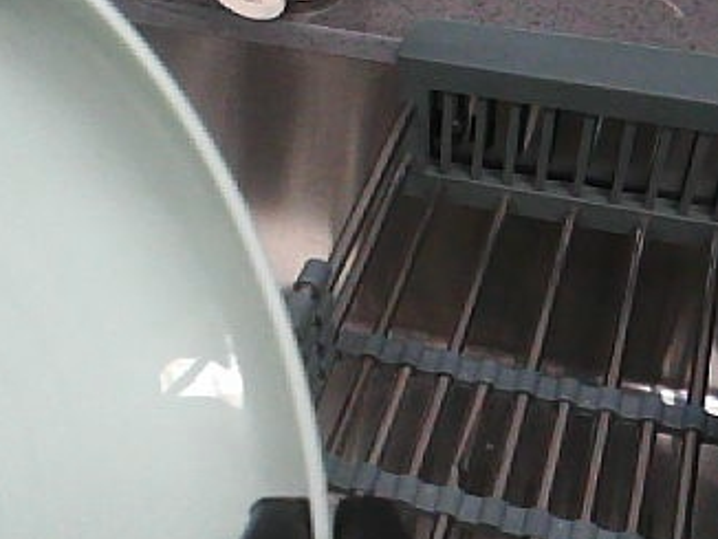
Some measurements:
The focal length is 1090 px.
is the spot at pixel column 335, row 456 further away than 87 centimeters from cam No
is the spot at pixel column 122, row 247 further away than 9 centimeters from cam Yes
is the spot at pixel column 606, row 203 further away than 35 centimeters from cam Yes
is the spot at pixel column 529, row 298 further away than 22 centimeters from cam Yes
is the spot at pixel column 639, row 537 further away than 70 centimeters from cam No
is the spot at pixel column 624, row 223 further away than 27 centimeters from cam Yes
